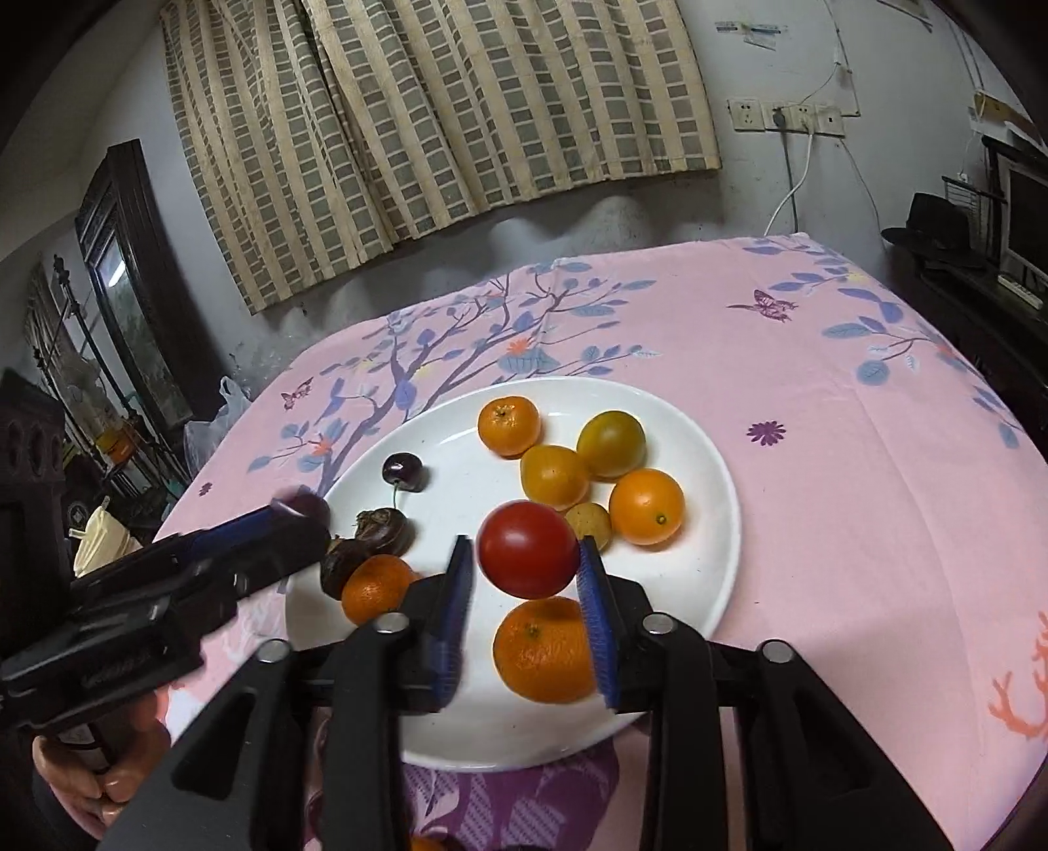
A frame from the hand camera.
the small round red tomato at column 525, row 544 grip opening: 2.9 cm.
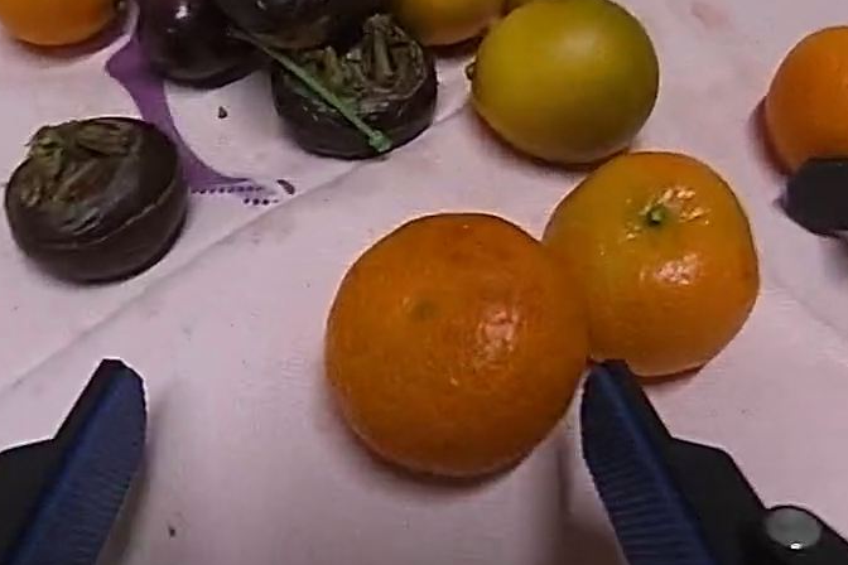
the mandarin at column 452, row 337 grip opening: 4.2 cm.
